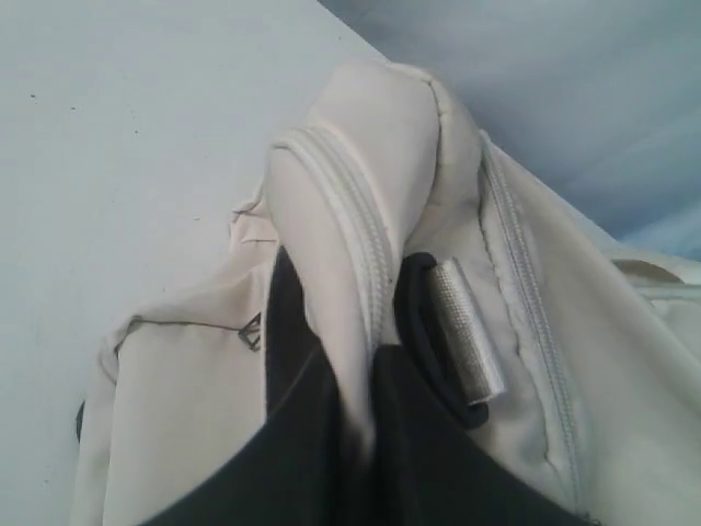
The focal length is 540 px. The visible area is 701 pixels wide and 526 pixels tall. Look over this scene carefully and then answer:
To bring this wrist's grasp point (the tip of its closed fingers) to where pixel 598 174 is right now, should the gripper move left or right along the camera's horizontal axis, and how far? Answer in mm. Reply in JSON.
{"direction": "right", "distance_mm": 359}

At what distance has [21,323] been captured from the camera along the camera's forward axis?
0.238 meters

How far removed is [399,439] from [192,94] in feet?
1.126

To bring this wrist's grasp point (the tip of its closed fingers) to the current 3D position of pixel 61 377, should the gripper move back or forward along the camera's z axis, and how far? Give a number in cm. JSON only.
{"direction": "forward", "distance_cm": 11.9}

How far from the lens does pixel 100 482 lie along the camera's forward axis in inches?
8.81

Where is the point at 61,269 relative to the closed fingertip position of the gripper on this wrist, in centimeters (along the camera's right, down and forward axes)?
(-13.9, -1.7, 14.1)

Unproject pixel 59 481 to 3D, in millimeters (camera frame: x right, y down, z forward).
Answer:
(-117, 98, 220)

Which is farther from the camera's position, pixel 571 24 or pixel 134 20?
pixel 571 24

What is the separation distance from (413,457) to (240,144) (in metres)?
0.338

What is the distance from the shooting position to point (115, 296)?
0.272m

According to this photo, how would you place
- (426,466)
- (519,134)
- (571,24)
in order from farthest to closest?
(519,134)
(571,24)
(426,466)

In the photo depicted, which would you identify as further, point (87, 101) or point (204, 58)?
point (204, 58)

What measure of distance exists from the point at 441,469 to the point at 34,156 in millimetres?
278

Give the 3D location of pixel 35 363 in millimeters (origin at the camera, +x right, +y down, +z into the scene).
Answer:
(-135, 54, 235)

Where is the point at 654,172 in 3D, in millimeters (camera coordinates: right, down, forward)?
(436, -95, 778)

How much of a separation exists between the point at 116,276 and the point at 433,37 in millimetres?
474

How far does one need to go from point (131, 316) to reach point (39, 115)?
12.2 centimetres

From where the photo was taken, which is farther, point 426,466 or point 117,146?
point 117,146

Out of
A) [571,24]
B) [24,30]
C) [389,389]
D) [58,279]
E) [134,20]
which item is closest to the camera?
[389,389]

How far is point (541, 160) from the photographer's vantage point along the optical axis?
2.516 ft

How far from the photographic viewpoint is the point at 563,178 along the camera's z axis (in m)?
0.795

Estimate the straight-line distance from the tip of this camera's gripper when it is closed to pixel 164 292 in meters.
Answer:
0.199

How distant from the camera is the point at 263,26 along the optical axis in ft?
1.539

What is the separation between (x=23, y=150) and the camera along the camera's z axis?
0.274m

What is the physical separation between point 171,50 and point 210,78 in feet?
0.103

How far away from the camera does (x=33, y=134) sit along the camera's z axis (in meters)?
0.282

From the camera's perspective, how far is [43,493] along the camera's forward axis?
0.705ft
